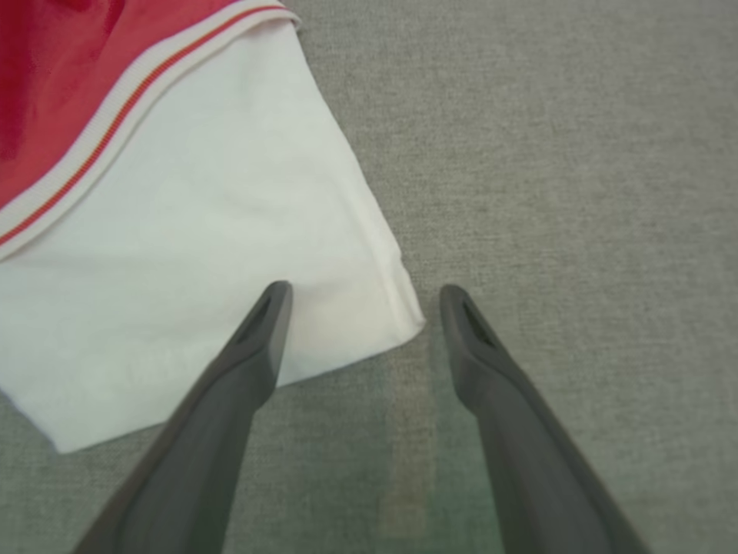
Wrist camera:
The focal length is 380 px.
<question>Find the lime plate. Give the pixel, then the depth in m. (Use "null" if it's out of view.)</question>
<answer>null</answer>
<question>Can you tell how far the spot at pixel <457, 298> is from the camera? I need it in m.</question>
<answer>0.098m</answer>
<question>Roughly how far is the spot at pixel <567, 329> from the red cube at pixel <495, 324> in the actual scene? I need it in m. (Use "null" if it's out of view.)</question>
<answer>null</answer>
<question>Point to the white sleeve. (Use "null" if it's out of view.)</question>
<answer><186, 261></answer>
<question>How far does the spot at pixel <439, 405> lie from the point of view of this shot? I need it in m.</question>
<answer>0.105m</answer>
